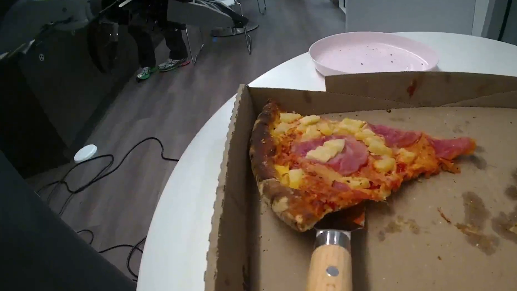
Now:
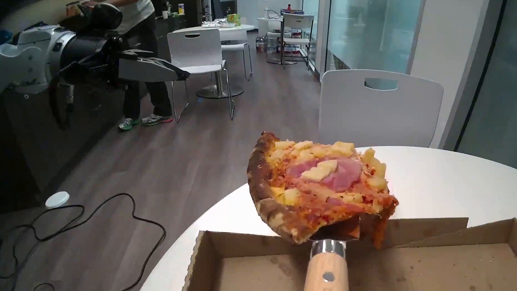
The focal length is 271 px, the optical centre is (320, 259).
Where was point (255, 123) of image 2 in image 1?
[274, 55]
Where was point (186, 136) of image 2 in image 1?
[205, 76]
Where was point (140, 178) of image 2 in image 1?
[164, 121]
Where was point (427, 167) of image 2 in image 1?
[470, 49]
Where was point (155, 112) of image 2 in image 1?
[171, 57]
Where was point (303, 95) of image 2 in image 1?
[323, 22]
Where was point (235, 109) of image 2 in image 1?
[252, 44]
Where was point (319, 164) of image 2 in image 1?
moved
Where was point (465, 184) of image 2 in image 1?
[511, 64]
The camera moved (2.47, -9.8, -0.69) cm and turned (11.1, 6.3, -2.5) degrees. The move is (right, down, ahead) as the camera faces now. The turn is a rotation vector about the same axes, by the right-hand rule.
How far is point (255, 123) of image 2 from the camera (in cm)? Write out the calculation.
Same point in image 1: (274, 55)
Lens distortion: too large to triangulate
Estimated depth ≈ 250.9 cm
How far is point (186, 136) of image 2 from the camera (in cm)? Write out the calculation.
Same point in image 1: (205, 76)
Lens distortion: too large to triangulate
Estimated depth ≈ 224.7 cm
